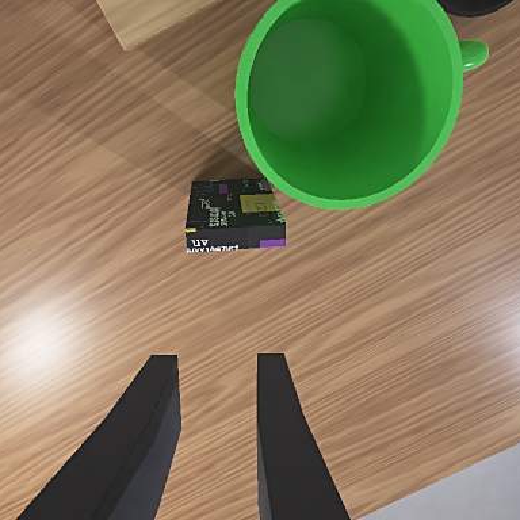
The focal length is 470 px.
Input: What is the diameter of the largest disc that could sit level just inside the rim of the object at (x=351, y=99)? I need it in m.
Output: 0.089 meters
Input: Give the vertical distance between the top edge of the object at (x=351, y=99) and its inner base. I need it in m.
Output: 0.097 meters
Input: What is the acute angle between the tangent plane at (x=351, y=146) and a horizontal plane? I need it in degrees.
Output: 83°
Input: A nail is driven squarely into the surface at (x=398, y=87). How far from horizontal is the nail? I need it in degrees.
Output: 6°
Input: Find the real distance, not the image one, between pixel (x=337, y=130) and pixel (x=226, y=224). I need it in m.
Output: 0.114 meters
